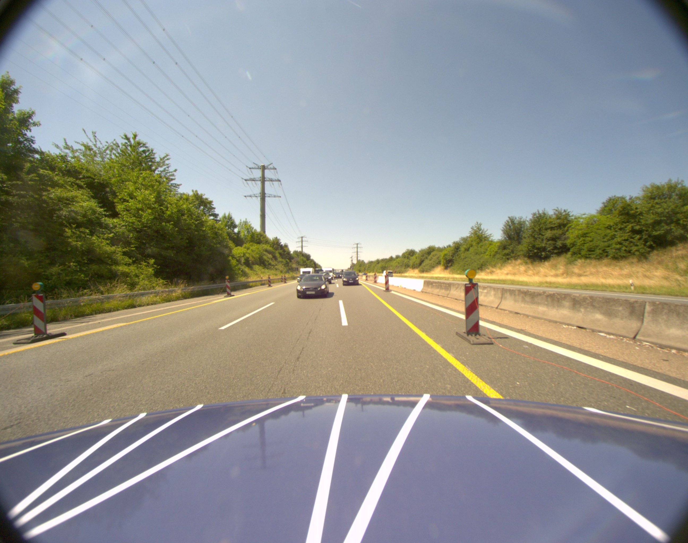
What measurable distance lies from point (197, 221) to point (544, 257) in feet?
148

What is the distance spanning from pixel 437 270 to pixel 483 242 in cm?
1678

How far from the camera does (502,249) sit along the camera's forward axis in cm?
4423

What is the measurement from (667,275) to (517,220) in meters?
24.0

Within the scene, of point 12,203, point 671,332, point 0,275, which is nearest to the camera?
point 671,332

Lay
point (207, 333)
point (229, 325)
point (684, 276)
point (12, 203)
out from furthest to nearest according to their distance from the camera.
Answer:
point (684, 276), point (12, 203), point (229, 325), point (207, 333)

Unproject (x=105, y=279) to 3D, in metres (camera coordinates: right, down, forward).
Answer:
(-13.51, 0.31, 13.61)

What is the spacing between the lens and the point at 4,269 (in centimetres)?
991

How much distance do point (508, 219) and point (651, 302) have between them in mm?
34739

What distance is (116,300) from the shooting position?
11.8m

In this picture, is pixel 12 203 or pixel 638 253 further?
pixel 638 253

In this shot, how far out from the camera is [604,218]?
29727 mm

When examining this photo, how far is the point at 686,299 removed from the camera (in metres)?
14.8

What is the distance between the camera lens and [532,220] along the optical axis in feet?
119

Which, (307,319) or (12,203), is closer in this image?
(307,319)

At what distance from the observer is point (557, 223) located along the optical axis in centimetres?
3324

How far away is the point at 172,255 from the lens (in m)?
18.5

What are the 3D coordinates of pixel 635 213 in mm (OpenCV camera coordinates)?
(29180, -6169, 24335)

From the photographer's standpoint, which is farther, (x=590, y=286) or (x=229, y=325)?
(x=590, y=286)

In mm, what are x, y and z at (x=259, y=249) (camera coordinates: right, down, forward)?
(-19856, -5772, 56255)

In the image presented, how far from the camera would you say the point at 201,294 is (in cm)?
1878

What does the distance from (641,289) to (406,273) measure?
60874 millimetres

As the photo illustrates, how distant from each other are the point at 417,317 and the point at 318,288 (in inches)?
277
